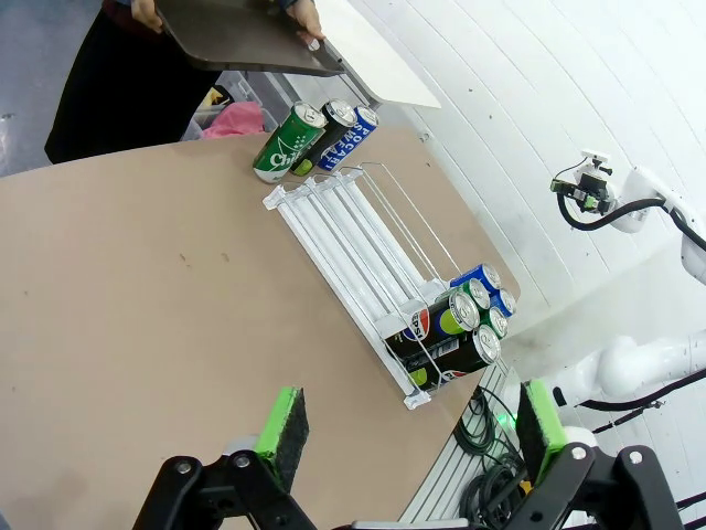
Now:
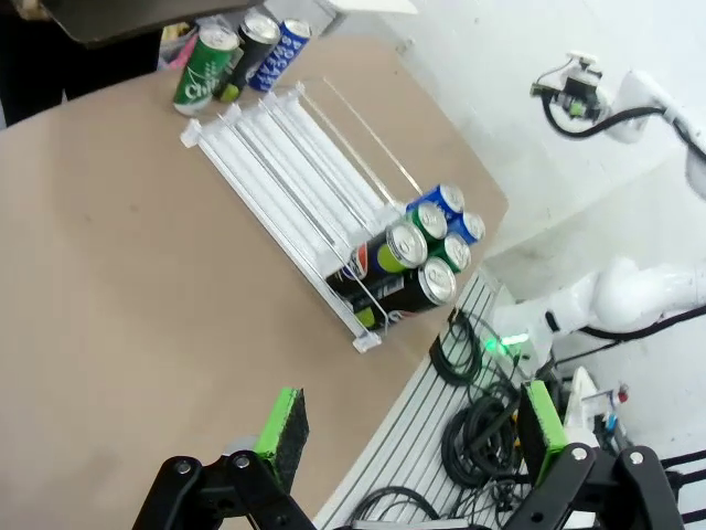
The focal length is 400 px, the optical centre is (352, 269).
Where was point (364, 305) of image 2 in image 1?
[418, 365]
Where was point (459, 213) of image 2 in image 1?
[497, 290]
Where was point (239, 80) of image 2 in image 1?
[314, 156]
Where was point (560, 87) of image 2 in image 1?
[576, 182]
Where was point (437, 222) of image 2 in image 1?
[483, 295]
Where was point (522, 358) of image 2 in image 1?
hidden
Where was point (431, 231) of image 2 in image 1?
[479, 302]
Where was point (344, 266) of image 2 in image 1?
[407, 328]
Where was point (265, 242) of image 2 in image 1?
[333, 303]
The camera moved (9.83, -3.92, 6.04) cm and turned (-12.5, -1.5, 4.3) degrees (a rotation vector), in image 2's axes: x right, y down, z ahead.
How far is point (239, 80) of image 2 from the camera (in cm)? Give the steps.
In image 1: (314, 156)
Lens distortion: too large to triangulate
Depth ≈ 51.0 cm
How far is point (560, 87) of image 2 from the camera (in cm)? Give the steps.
In image 1: (576, 182)
Lens distortion: too large to triangulate
Depth ≈ 66.9 cm
